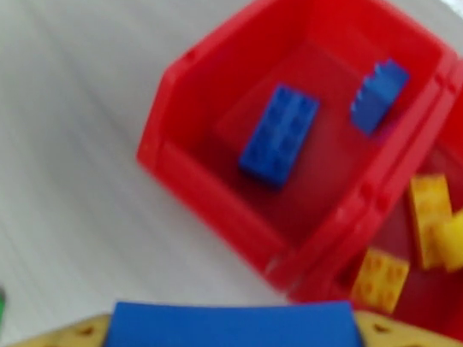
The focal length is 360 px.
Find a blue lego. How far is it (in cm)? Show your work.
Pixel: (270, 155)
Endpoints: (258, 124), (300, 145)
Apparent span = sqrt((300 - 258)^2 + (145 - 124)^2) = 47 px
Actual span ≈ 3.1 cm
Depth = focal length * actual span / apparent span = 360 * 3.1 / 47 = 23.7 cm
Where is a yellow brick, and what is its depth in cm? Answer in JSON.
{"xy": [429, 193], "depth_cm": 22.3}
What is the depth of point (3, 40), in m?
0.30
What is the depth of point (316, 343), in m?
0.07
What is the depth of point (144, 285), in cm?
21.7
